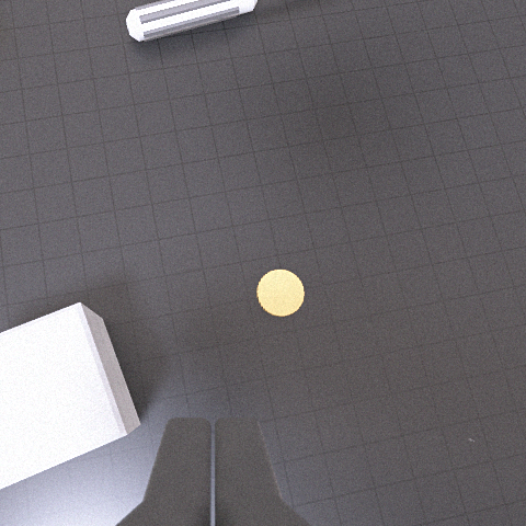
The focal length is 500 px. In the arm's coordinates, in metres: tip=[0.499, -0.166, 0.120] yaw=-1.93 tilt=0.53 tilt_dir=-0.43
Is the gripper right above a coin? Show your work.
Coin: at (279, 293)
Where the gripper would land: (203, 427)
Gap right in the image ≈ 0.029 m
Gap up in the image ≈ 0.050 m
Image right, in the arm's axes = (cos(yaw), sin(yaw)) = (cos(-1.93), sin(-1.93)) = (-0.352, -0.936)
Image up, in the arm's axes = (-sin(yaw), cos(yaw)) = (0.936, -0.352)
Move = gap right × image right + gap up × image up = 0.029 × (-0.352, -0.936) + 0.050 × (0.936, -0.352) = (0.037, -0.045) m
New position = tip + move = (0.499, -0.166) + (0.037, -0.045) = (0.536, -0.211) m
Length of the move = √(0.037² + (-0.045)²) = 0.058 m
Lined up (within 0.02 m)? 0.058 ≥ 0.02, so no
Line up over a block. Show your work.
Block: at (41, 395)
Where the gripper would land: (203, 427)
Gap right in the image ≈ -0.047 m
Gap up in the image ≈ 0.012 m
Image right, in the arm's axes = (cos(yaw), sin(yaw)) = (cos(-1.93), sin(-1.93)) = (-0.352, -0.936)
Image up, in the arm's axes = (-sin(yaw), cos(yaw)) = (0.936, -0.352)
Move = gap right × image right + gap up × image up = -0.047 × (-0.352, -0.936) + 0.012 × (0.936, -0.352) = (0.028, 0.040) m
New position = tip + move = (0.499, -0.166) + (0.028, 0.040) = (0.527, -0.126) m
Length of the move = √(0.028² + 0.040²) = 0.049 m
Lined up already (within 0.02 m)? 0.049 ≥ 0.02, so no
